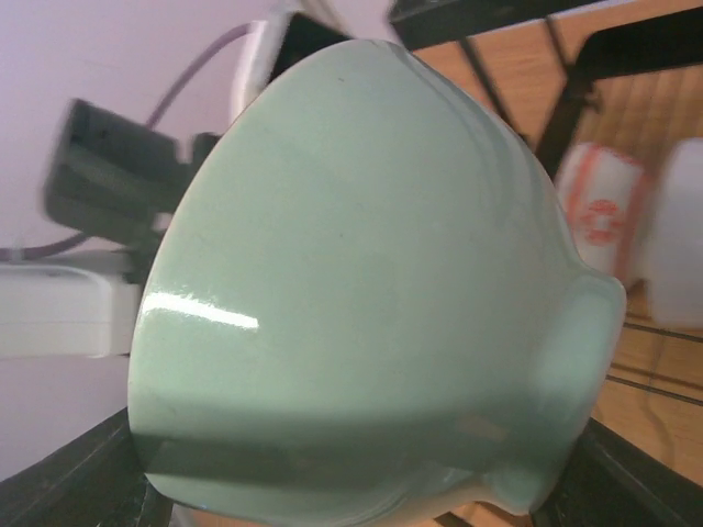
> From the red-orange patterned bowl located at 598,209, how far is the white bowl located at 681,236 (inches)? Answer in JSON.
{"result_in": 1.7}
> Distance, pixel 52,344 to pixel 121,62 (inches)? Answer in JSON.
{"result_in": 17.8}
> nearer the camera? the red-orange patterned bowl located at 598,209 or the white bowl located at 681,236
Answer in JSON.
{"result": "white bowl"}
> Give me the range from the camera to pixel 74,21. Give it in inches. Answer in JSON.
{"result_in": 20.1}
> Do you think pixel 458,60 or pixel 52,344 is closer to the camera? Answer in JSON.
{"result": "pixel 52,344"}
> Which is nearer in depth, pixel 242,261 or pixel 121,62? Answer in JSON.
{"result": "pixel 242,261"}
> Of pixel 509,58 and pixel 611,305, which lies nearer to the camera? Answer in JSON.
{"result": "pixel 611,305"}
